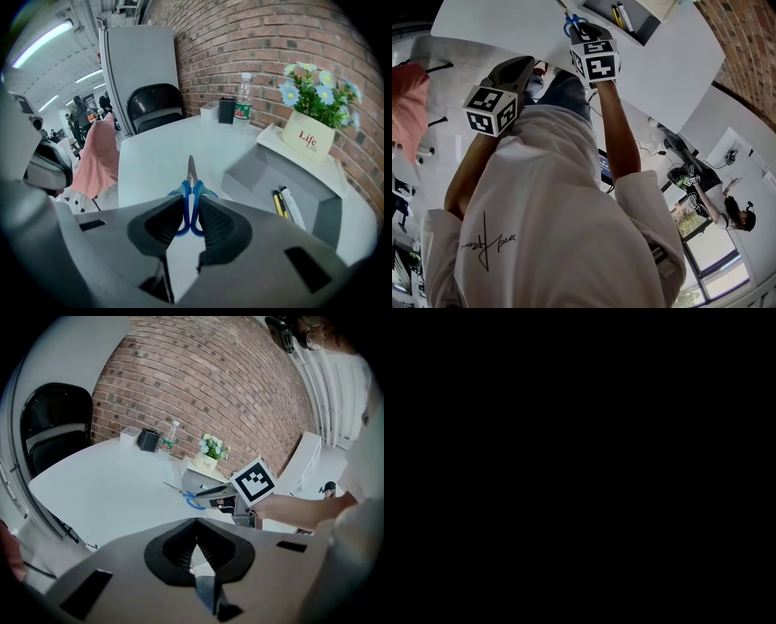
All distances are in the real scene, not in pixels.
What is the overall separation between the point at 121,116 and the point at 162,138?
47.0cm

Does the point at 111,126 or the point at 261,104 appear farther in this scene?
the point at 111,126

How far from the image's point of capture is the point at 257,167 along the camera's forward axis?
0.19 metres

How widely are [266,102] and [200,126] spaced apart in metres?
0.34

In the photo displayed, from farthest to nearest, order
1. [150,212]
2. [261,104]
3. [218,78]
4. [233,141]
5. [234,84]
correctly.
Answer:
[218,78], [234,84], [261,104], [233,141], [150,212]

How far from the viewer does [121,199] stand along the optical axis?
164 millimetres

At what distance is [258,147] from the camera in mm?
182

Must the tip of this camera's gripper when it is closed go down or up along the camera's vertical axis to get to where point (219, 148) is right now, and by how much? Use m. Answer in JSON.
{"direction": "up", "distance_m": 0.064}

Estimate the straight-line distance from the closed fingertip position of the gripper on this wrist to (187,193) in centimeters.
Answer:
1.3

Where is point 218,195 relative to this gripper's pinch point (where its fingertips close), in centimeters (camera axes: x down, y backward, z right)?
(3.1, -5.8, 5.8)

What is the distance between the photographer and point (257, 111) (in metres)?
0.38

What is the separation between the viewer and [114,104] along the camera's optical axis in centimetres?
46.1

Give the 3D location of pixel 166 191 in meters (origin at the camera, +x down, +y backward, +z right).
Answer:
(0.083, -0.182, -0.057)

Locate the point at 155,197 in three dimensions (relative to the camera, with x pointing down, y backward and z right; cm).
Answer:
(9.5, -17.0, -7.7)

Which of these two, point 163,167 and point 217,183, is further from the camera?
point 163,167

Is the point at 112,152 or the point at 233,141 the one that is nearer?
the point at 233,141

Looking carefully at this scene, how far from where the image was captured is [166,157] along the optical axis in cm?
26.8

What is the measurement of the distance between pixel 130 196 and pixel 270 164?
34.3 centimetres

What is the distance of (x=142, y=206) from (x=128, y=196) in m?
0.16

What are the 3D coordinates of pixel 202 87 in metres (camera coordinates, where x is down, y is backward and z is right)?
(-0.476, -0.585, 0.073)

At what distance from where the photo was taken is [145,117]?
0.62 m

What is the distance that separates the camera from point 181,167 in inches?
9.27

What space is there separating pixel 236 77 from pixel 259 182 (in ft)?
1.67

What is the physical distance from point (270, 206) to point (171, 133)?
1.342 feet

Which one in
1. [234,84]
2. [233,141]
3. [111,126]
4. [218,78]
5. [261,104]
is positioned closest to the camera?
[233,141]

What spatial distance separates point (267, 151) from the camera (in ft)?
0.59

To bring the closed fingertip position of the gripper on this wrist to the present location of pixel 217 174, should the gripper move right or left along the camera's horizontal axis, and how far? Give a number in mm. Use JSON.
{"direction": "right", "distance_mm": 67}
